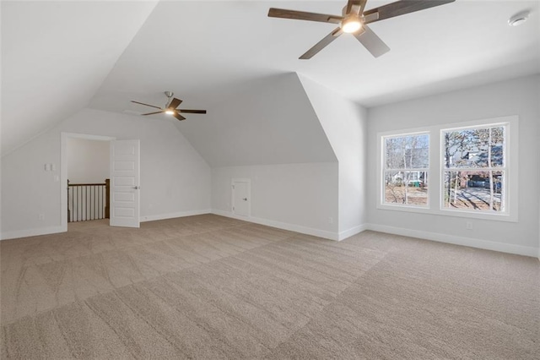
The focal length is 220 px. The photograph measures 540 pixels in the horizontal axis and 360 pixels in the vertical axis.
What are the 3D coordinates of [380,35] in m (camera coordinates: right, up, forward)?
(1.24, 1.61, 2.47)

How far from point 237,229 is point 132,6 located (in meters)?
4.35

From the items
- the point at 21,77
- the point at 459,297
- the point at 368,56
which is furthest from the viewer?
the point at 368,56

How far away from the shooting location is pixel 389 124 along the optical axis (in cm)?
496

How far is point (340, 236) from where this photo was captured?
438cm

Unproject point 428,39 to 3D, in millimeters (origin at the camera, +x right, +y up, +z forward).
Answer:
(1817, 1614, 2545)

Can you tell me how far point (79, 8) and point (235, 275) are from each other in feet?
9.42

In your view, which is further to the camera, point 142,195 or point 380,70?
point 142,195

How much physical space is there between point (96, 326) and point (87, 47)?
2.54 metres

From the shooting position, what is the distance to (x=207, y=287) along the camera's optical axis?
2.55 meters

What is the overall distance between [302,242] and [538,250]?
3656 millimetres

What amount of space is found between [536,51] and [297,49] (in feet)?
9.94

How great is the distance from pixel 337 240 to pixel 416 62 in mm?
3165

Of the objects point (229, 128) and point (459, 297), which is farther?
point (229, 128)

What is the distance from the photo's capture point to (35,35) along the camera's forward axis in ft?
4.81

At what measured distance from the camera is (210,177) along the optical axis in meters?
7.67

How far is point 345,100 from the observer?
4566mm

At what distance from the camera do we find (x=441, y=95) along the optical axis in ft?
14.0

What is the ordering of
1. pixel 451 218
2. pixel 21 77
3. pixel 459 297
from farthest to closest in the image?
pixel 451 218
pixel 459 297
pixel 21 77

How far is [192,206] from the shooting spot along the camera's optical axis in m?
7.19

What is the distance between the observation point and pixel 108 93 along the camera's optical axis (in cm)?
421

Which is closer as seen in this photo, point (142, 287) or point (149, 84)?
point (142, 287)

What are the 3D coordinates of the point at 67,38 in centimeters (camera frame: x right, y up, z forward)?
(-161, 113, 177)
